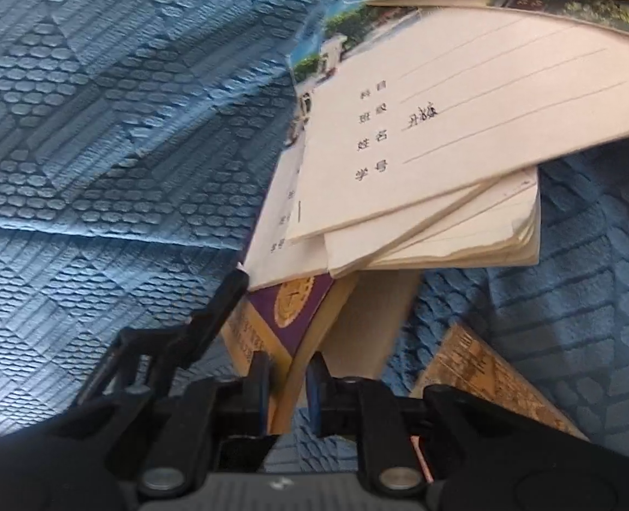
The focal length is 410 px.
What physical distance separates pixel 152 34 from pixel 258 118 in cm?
9.6

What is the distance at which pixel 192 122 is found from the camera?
0.254 meters

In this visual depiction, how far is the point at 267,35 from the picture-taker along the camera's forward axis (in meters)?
0.241

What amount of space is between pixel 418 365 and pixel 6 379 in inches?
16.03

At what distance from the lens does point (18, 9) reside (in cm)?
16.1

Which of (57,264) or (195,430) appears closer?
(195,430)

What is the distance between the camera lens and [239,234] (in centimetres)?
30.2

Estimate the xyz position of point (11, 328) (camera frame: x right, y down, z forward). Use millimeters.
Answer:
(-279, 66, 296)

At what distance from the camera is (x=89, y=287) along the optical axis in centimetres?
30.5

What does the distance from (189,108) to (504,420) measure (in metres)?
0.251

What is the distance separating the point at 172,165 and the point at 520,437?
0.850 ft

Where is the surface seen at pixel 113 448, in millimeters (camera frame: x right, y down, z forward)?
(-34, 33, 59)

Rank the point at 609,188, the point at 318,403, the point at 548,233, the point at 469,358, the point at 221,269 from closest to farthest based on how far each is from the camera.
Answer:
the point at 318,403 → the point at 609,188 → the point at 548,233 → the point at 469,358 → the point at 221,269

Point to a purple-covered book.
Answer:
[296,304]

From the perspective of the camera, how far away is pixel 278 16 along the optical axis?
235 millimetres

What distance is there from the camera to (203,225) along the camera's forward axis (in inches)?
11.45

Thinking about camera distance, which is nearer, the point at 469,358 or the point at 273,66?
the point at 469,358

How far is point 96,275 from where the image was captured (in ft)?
0.988
